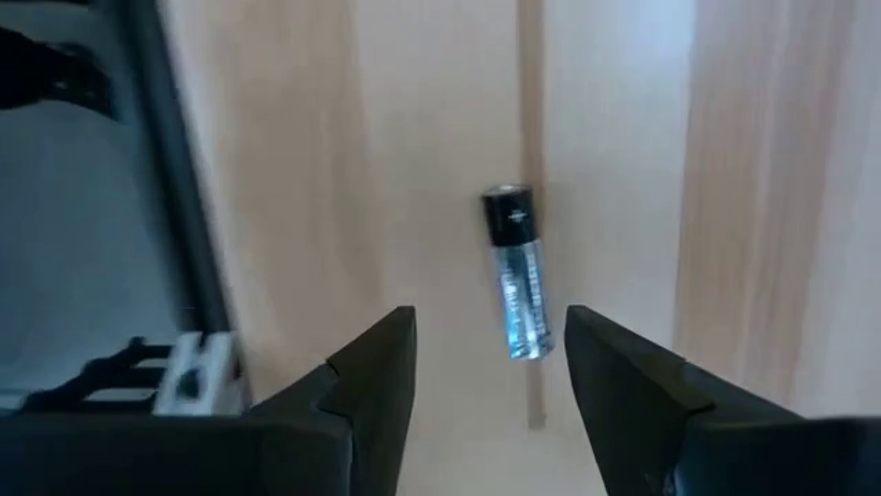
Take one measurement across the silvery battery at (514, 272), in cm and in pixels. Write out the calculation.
Actual size ~ 1.2 cm
Edges: (498, 275), (541, 268)
Apparent size = sqrt((541 - 498)**2 + (275 - 268)**2) = 44 px
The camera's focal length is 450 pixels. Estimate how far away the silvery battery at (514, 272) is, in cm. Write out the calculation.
Distance = focal length * actual size / apparent size = 450 * 1.2 / 44 = 12.3 cm
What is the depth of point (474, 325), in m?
0.14
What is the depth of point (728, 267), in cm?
12.5
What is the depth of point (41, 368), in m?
0.17
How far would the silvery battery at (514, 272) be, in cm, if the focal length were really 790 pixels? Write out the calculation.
Distance = focal length * actual size / apparent size = 790 * 1.2 / 44 = 21.5 cm
